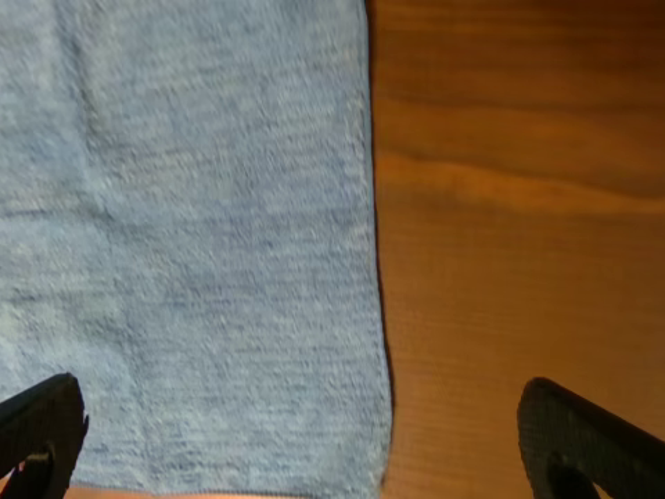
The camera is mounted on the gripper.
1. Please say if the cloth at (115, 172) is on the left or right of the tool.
left
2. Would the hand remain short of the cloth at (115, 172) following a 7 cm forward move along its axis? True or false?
true
